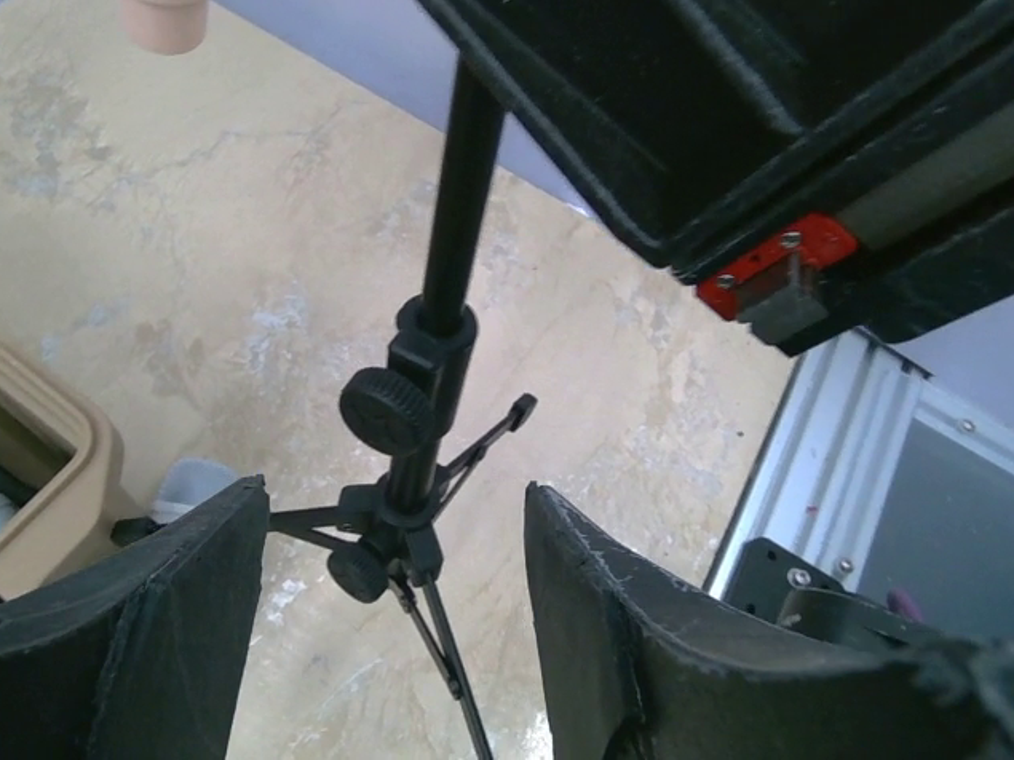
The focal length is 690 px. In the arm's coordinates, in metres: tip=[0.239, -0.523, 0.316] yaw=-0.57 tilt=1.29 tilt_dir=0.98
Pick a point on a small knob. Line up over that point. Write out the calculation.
Small knob: at (382, 401)
Spot straight below the gripper: (377, 577)
Gap right in the image ~ -0.004 m
Gap up in the image ~ 0.020 m
Image right, in the arm's axes = (cos(yaw), sin(yaw)) = (cos(-0.57), sin(-0.57)) = (0.842, -0.540)
Image up, in the arm's axes = (-sin(yaw), cos(yaw)) = (0.540, 0.842)
Move = gap right * image right + gap up * image up = -0.004 * (0.842, -0.540) + 0.020 * (0.540, 0.842) = (0.007, 0.019) m
Target = tip + move = (0.239, -0.523) + (0.007, 0.019) = (0.246, -0.504) m
Length of the move = sqrt(0.007**2 + 0.019**2) = 0.02025 m
Lined up already (within 0.02 m)? 0.02025 >= 0.02, so no
